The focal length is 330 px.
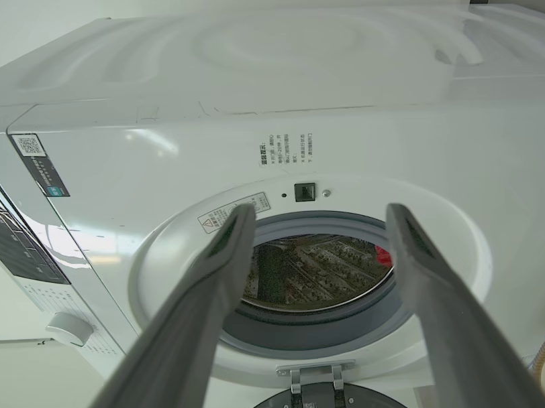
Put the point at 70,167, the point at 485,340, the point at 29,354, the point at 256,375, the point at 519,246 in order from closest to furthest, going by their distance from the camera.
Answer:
1. the point at 485,340
2. the point at 70,167
3. the point at 519,246
4. the point at 256,375
5. the point at 29,354

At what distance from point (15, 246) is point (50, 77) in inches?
7.36

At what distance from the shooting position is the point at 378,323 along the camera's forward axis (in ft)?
1.763

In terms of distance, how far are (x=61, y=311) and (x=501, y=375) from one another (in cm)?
53.5

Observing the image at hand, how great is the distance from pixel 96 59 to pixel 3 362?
1.637 m

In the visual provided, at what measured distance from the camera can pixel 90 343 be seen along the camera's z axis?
20.45 inches

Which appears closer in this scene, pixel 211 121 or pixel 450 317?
pixel 450 317

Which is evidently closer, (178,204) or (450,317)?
(450,317)

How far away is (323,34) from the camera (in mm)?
486

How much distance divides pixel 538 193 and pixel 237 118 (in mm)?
325

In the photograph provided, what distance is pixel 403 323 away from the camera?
51.8cm

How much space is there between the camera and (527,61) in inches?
13.10

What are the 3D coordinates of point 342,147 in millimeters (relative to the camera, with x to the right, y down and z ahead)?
(62, -51, 289)

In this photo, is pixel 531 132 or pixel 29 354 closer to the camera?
pixel 531 132

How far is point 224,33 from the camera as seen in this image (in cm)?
52.2

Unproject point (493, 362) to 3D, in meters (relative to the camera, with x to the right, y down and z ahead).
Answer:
(0.040, 0.029, 0.055)

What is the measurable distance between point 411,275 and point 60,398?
66.09 inches

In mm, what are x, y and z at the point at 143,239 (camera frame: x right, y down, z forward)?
(-133, 37, 365)

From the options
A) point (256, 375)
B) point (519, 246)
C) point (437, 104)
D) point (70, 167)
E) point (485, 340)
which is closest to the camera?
point (485, 340)

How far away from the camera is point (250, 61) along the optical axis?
0.389 metres

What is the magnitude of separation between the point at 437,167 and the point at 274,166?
157mm

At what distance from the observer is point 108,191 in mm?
325

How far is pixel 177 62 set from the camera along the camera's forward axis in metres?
0.404
